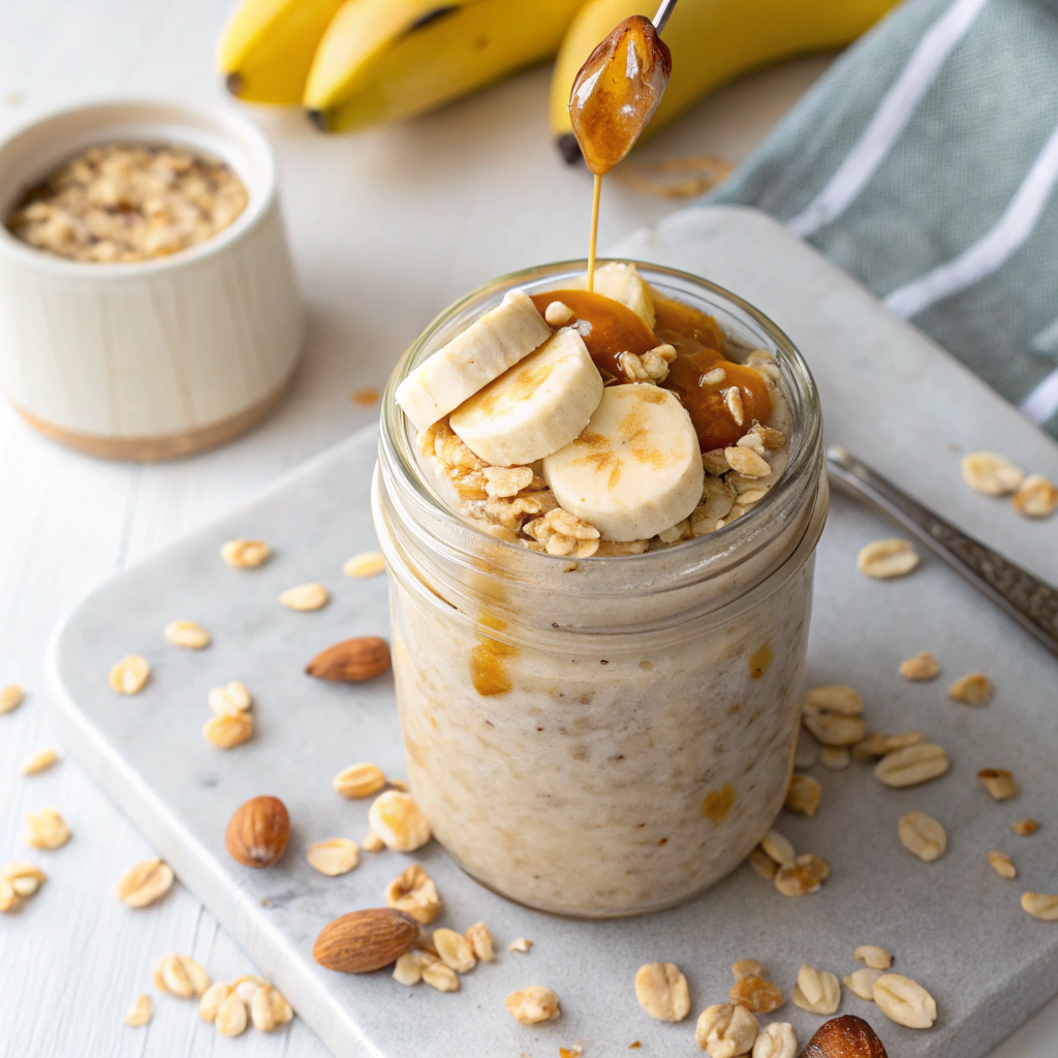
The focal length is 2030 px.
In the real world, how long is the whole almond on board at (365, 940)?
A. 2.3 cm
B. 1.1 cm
A
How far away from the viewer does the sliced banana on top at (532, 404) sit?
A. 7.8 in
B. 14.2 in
B
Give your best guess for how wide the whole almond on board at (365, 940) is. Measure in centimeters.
1.3 cm
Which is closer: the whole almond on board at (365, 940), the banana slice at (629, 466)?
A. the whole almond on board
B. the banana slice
B
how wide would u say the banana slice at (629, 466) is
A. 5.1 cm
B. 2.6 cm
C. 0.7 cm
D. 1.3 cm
B
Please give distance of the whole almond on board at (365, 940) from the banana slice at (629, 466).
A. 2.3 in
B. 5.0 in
B
